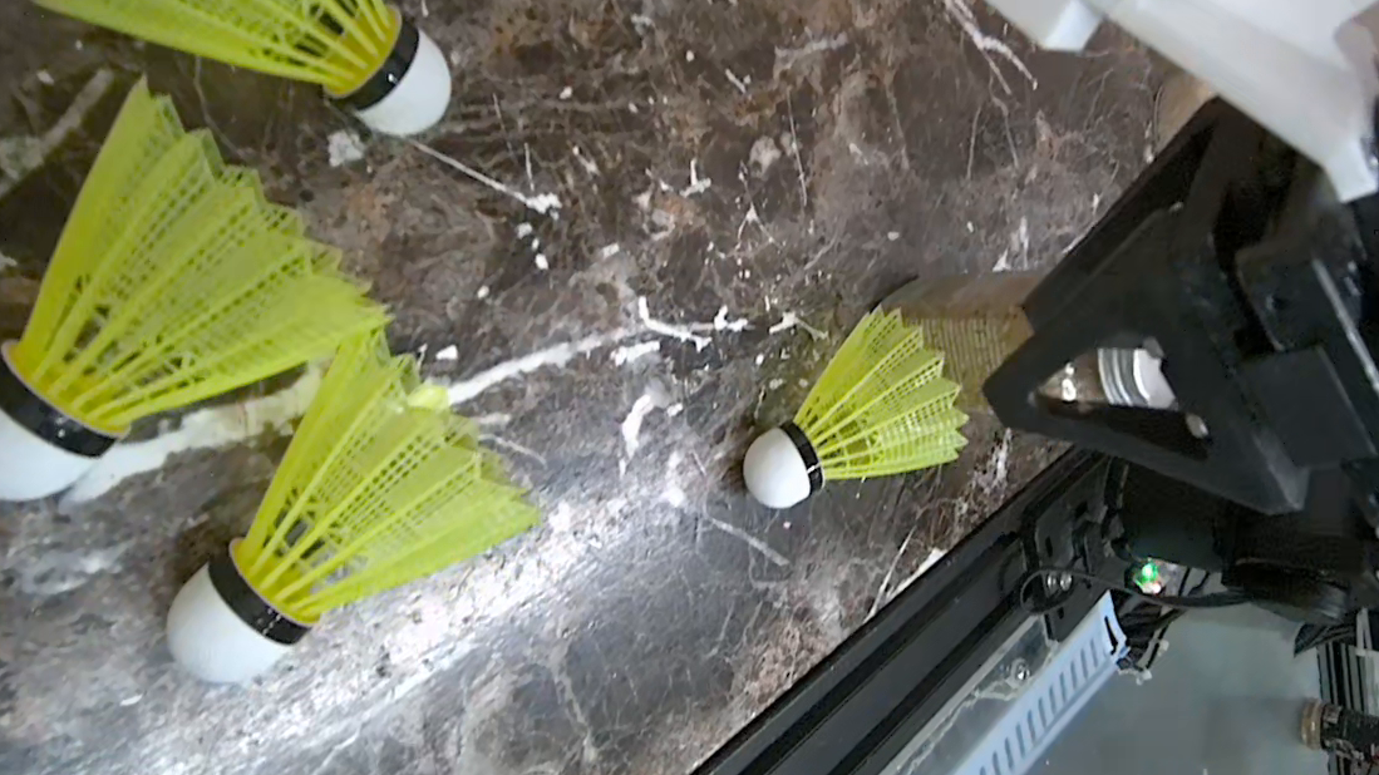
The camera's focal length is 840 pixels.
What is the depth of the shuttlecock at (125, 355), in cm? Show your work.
Actual size ≈ 7.8 cm
Opposite edges: (1, 498), (264, 198)
Size in pixels = √((264 - 1)² + (498 - 198)²) = 399 px
Depth = focal length · actual size / size in pixels = 840 · 7.8 / 399 = 16.4 cm
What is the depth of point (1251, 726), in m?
0.657
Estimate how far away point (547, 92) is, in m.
0.262
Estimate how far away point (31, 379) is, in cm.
16.3
